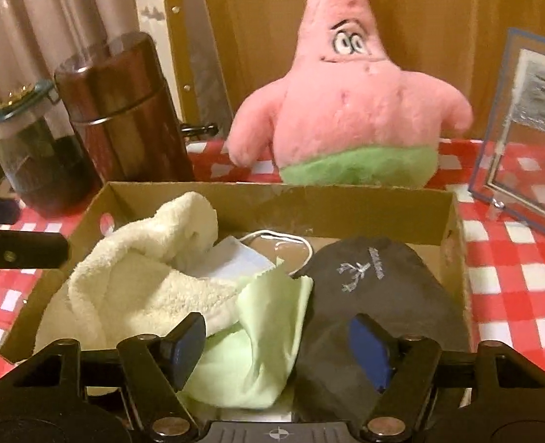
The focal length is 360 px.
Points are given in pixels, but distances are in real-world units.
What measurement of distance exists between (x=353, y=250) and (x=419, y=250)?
87 mm

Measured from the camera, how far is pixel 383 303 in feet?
0.680

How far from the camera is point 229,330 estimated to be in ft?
0.761

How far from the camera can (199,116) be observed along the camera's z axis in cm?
93.9

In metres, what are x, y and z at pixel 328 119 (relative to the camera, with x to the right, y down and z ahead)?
(0.044, -0.081, 0.281)

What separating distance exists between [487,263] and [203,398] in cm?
25.6

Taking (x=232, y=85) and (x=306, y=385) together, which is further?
(x=232, y=85)

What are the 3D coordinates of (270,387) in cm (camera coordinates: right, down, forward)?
(-0.1, 9.3, 19.1)

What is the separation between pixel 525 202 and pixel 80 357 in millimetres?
366

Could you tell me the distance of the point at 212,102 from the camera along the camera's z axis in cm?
110.3

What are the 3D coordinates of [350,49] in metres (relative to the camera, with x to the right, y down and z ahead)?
(0.068, -0.154, 0.298)

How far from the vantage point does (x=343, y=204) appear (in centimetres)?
30.1

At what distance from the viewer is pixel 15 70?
1.376m

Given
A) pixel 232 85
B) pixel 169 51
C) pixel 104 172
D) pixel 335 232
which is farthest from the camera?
pixel 169 51

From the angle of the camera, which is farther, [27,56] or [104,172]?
[27,56]

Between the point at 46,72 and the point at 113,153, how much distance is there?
4.987 feet

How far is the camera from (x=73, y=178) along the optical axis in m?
0.422

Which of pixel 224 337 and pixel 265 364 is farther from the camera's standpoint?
pixel 224 337

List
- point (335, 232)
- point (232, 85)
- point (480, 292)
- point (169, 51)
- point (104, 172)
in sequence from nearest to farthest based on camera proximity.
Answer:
1. point (480, 292)
2. point (335, 232)
3. point (104, 172)
4. point (232, 85)
5. point (169, 51)

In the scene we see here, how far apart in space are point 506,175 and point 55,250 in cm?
36.6

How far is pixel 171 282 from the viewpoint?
24.8cm

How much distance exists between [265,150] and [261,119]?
3.1 centimetres

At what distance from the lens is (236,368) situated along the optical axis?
0.209 metres
